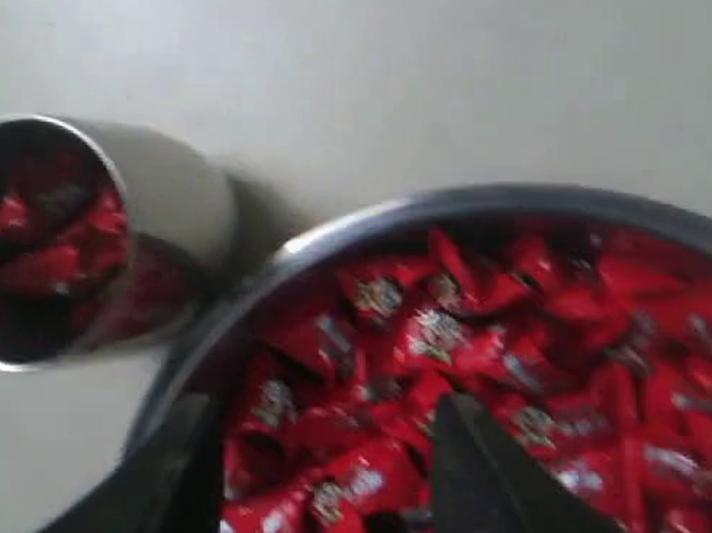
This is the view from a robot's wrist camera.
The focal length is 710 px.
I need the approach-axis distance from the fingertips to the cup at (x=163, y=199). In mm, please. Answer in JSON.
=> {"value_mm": 75}
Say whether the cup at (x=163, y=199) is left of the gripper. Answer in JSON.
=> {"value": true}
